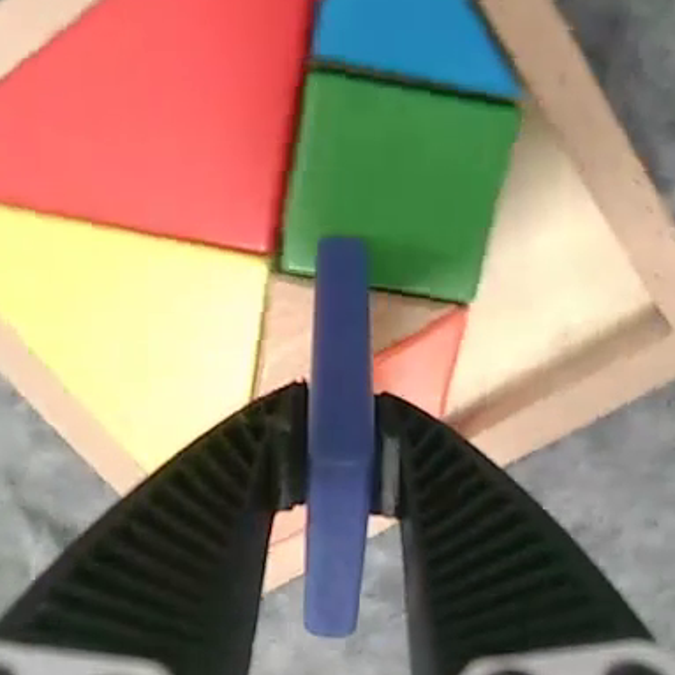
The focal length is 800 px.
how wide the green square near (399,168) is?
Approx. 3.7 cm.
